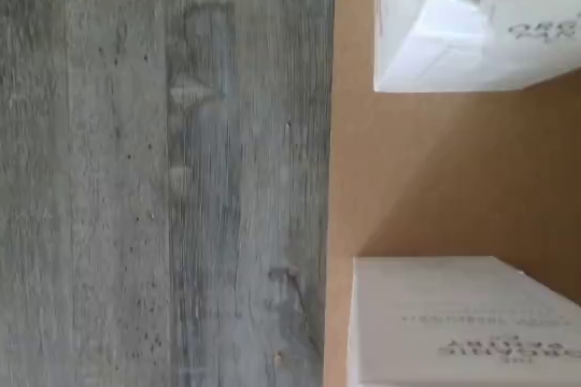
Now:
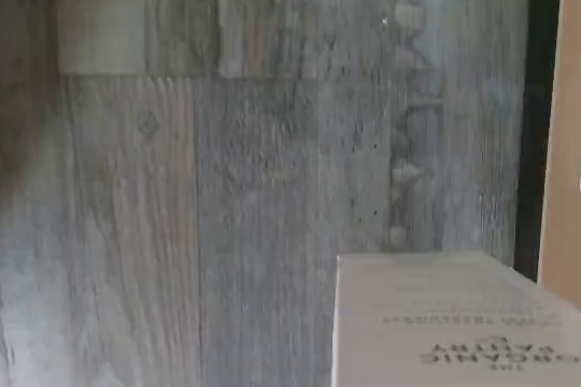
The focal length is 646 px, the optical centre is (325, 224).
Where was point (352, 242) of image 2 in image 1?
[120, 186]
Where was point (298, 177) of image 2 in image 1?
[44, 98]
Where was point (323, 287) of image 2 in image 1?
[83, 247]
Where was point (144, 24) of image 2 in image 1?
out of view
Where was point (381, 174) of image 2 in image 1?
[155, 95]
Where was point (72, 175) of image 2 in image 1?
out of view
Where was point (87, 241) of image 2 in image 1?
out of view
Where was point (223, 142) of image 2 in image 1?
out of view
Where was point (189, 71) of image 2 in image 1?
out of view
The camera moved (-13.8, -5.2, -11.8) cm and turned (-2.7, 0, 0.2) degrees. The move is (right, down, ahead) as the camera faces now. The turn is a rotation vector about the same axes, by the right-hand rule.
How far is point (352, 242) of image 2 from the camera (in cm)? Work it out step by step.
Same point in image 1: (120, 186)
Lens distortion: small
Corrected for the turn = (120, 186) rotated by (2.7, 0, -0.2) degrees = (119, 156)
Shift in x = 119 - 352 = -233 px
Pixels from centre = 119 - 325 = -206 px
Depth = (focal length * move right - pixels from centre * move ahead) / shift = (646 * (-13.8) - (-206) * (-11.8)) / (-233) = (-8914.8 - 2430.8) / (-233) = -11345.6 / (-233) = 48.7 cm
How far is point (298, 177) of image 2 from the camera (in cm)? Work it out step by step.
Same point in image 1: (44, 98)
Lens distortion: small
Corrected for the turn = (44, 98) rotated by (2.7, 0, -0.2) degrees = (41, 67)
Shift in x = 41 - 298 = -257 px
Pixels from centre = 41 - 325 = -284 px
Depth = (focal length * move right - pixels from centre * move ahead) / shift = (646 * (-13.8) - (-284) * (-11.8)) / (-257) = (-8914.8 - 3351.2) / (-257) = -12266 / (-257) = 47.7 cm
